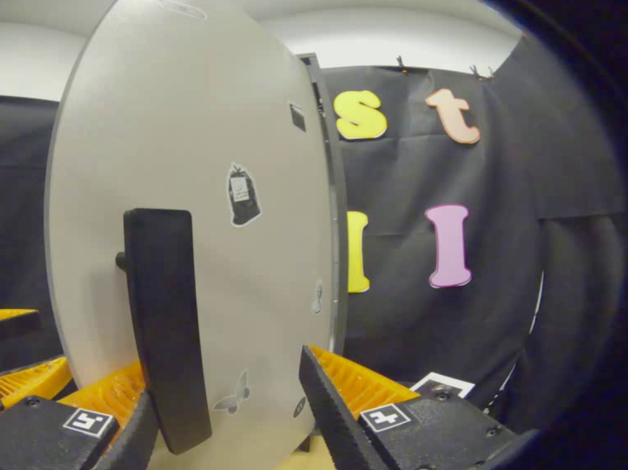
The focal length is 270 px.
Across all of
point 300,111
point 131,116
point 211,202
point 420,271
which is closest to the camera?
point 131,116

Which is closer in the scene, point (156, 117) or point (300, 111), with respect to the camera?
point (156, 117)

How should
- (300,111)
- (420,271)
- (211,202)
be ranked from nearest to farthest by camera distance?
(211,202)
(300,111)
(420,271)

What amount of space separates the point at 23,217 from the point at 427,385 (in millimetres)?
1358

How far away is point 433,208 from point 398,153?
0.255m

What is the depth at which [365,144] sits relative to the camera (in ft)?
3.085

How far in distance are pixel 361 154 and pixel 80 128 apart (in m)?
0.944

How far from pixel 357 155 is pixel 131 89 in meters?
0.903

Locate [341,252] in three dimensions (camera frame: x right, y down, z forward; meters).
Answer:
(0.043, 0.030, 0.408)

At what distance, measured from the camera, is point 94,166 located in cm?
9.5

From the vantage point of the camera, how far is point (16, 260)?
1.402ft

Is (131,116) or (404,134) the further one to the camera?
(404,134)

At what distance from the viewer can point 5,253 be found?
405 mm

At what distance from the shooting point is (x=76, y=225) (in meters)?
0.085

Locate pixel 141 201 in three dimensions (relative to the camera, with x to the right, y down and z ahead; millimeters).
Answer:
(-94, -23, 122)

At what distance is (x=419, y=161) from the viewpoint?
2.959 ft

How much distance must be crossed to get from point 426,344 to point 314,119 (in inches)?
35.14

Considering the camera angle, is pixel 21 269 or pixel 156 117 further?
pixel 21 269

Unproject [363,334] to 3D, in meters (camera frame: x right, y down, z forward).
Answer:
(0.195, 0.384, 0.860)

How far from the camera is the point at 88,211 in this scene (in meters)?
0.092

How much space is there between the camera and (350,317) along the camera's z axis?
867mm

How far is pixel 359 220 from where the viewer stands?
91.3cm

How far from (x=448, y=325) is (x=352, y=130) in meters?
0.882
